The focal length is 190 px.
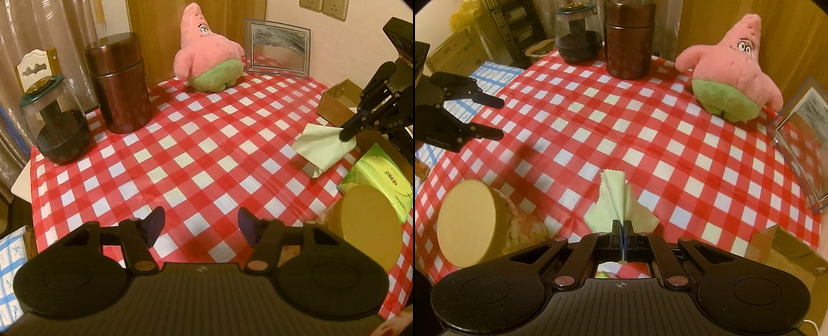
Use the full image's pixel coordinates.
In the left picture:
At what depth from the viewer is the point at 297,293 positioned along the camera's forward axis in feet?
0.140

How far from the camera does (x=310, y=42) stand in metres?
0.442

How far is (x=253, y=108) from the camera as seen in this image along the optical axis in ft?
1.360

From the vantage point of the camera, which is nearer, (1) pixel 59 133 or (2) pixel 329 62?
(1) pixel 59 133

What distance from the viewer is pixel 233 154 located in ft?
1.091

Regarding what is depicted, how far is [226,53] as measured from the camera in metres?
0.384

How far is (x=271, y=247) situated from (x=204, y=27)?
499 mm

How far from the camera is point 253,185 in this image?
0.969 ft

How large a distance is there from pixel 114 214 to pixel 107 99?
0.207 metres

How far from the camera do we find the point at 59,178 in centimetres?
29.8

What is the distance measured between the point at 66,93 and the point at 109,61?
0.338ft

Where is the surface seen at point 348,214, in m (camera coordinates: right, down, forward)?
(0.119, 0.041, 0.118)

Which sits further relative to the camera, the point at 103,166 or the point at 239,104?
the point at 239,104

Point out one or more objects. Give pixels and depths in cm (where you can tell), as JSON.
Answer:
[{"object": "green tissue pack", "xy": [382, 181]}, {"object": "red checked tablecloth", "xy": [196, 160], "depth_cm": 32.8}, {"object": "pale green cloth", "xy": [323, 148], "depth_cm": 23.1}, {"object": "round tan lid", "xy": [369, 225]}, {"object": "glass jar", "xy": [57, 124]}, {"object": "cardboard box", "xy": [338, 104], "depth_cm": 33.6}]

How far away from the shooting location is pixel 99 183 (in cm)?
29.6

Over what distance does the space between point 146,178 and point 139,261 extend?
25.0 cm

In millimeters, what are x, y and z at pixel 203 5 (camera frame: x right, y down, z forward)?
(5, -437, 400)
